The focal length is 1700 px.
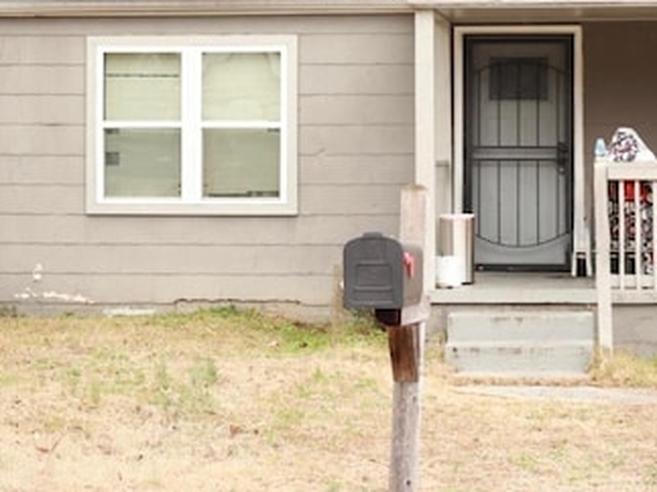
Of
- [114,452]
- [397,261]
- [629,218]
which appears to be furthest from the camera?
[629,218]

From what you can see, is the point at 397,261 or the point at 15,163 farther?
the point at 15,163

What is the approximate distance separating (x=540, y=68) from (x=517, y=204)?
1.17 meters

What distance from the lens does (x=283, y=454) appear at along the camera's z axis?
8.41 meters

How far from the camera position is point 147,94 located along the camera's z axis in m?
13.7

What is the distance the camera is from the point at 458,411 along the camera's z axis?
9.66 m

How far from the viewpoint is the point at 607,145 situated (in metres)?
14.1

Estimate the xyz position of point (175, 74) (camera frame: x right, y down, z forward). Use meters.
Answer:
(-1.22, -1.38, 13.65)

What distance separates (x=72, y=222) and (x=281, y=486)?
654cm

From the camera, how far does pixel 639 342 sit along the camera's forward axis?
11.9 m

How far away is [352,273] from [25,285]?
29.2 ft

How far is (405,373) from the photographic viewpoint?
5676mm

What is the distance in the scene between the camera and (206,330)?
1281 cm

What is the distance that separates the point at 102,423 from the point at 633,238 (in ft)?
16.4

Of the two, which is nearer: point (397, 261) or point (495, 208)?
point (397, 261)

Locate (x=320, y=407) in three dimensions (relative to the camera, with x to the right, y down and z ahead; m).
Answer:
(-0.04, 0.91, 9.66)

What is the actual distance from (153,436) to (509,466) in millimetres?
1812

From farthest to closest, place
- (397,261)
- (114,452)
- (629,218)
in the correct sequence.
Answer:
(629,218)
(114,452)
(397,261)

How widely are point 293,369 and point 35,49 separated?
13.9 feet

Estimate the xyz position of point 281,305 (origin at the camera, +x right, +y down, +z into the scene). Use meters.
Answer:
(-0.37, 0.48, 13.61)

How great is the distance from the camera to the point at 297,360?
1141 centimetres

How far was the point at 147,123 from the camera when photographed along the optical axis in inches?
539
